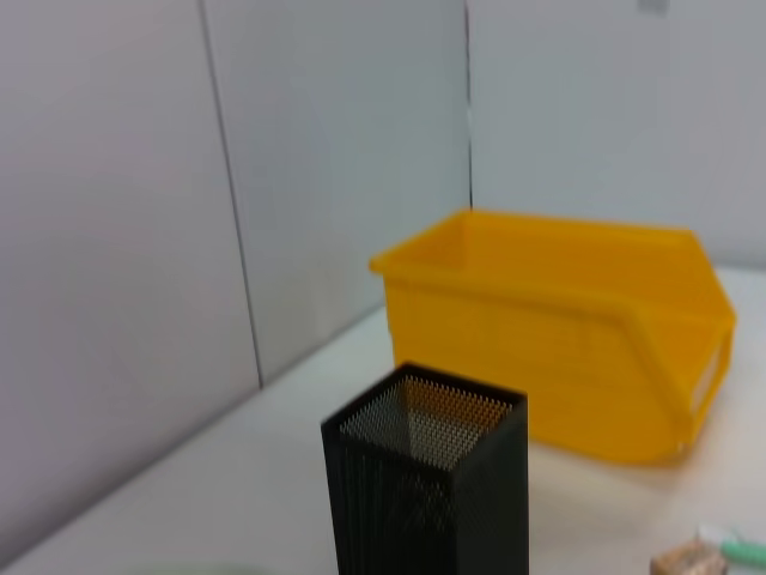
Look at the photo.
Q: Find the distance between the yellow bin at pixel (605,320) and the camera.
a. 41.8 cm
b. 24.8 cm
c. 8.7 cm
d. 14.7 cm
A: a
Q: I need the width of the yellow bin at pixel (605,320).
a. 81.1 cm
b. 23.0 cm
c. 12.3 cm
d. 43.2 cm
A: b
